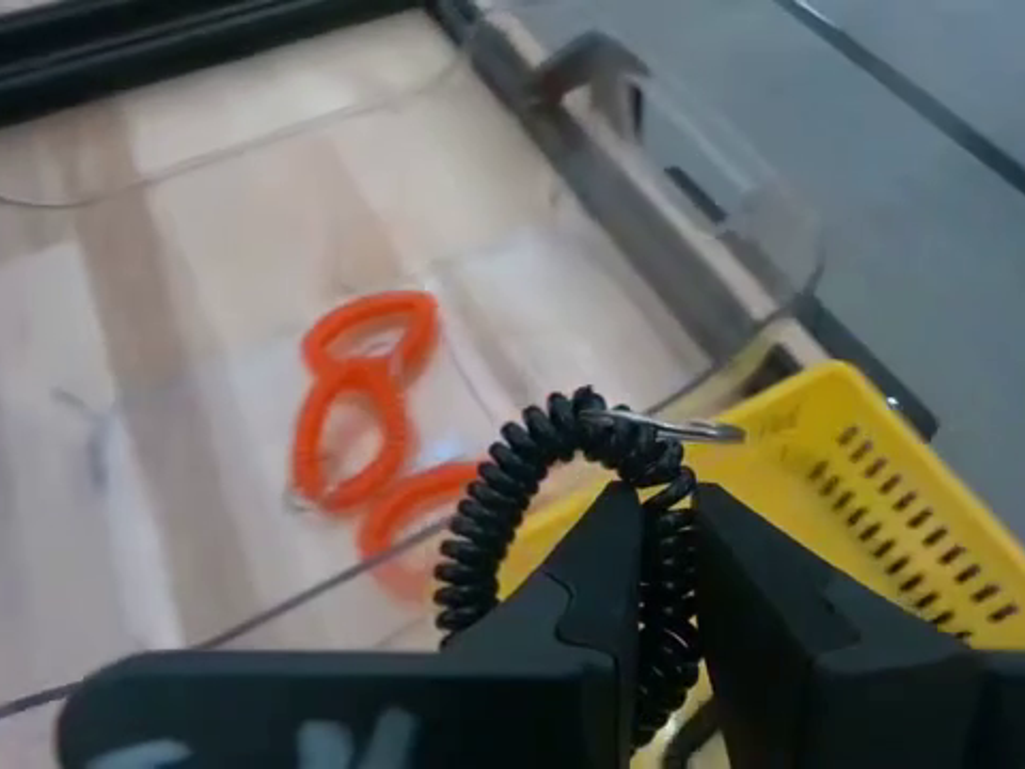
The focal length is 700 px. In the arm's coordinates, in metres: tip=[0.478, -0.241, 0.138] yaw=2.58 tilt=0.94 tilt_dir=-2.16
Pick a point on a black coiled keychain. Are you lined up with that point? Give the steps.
Black coiled keychain: at (500, 503)
Going straight down, the gripper lands at: (611, 684)
Gap right in the image: about -0.026 m
Gap up in the image: about 0.002 m
Image right, in the arm's axes = (cos(yaw), sin(yaw)) = (cos(2.58), sin(2.58)) = (-0.846, 0.533)
Image up, in the arm's axes = (-sin(yaw), cos(yaw)) = (-0.533, -0.846)
Move = gap right * image right + gap up * image up = -0.026 * (-0.846, 0.533) + 0.002 * (-0.533, -0.846) = (0.021, -0.016) m
Goal = tip + move = (0.478, -0.241) + (0.021, -0.016) = (0.499, -0.257) m
Length of the move = sqrt(0.021^2 + (-0.016)^2) = 0.026 m
Lined up (within 0.02 m)? 0.026 >= 0.02, so no
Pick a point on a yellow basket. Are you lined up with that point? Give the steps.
Yellow basket: at (917, 513)
Going straight down, the gripper lands at: (611, 684)
Gap right in the image: about 0.095 m
Gap up in the image: about 0.044 m
Image right, in the arm's axes = (cos(yaw), sin(yaw)) = (cos(2.58), sin(2.58)) = (-0.846, 0.533)
Image up, in the arm's axes = (-sin(yaw), cos(yaw)) = (-0.533, -0.846)
Move = gap right * image right + gap up * image up = 0.095 * (-0.846, 0.533) + 0.044 * (-0.533, -0.846) = (-0.104, 0.013) m
Goal = tip + move = (0.478, -0.241) + (-0.104, 0.013) = (0.374, -0.228) m
Length of the move = sqrt((-0.104)^2 + 0.013^2) = 0.105 m
Lined up (within 0.02 m)? 0.105 >= 0.02, so no
